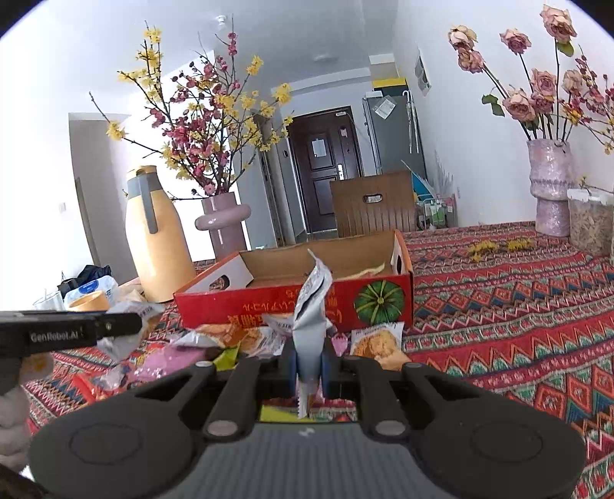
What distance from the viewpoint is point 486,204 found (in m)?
1.274

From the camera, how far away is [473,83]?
98.4 cm

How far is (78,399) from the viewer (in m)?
0.264

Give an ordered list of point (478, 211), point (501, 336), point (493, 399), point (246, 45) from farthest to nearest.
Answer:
1. point (246, 45)
2. point (478, 211)
3. point (501, 336)
4. point (493, 399)

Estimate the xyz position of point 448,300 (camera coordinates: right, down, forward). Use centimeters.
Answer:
(19.1, 3.2, 35.7)

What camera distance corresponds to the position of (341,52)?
113.77 inches

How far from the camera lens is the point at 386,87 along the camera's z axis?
2.633 m

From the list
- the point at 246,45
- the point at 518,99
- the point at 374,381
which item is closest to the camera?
the point at 374,381

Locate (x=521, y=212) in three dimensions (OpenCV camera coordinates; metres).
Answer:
(0.861, -0.259, 0.892)

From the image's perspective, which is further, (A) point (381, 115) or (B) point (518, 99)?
(A) point (381, 115)

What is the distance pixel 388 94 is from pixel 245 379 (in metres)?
3.406

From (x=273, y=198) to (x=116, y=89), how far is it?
2.617 metres

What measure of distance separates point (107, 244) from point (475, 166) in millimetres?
4469

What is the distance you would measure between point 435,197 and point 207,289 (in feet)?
7.185

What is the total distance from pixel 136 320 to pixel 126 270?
422.7cm

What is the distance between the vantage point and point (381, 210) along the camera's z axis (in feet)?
4.140

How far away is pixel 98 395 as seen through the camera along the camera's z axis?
21.4 cm

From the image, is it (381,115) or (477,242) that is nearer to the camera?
(477,242)

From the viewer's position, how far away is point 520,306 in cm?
28.9

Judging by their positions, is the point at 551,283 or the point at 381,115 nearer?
the point at 551,283

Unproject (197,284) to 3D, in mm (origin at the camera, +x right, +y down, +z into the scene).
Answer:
(-178, 12, 437)

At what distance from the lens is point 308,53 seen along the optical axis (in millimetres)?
2881

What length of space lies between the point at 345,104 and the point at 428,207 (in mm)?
3136
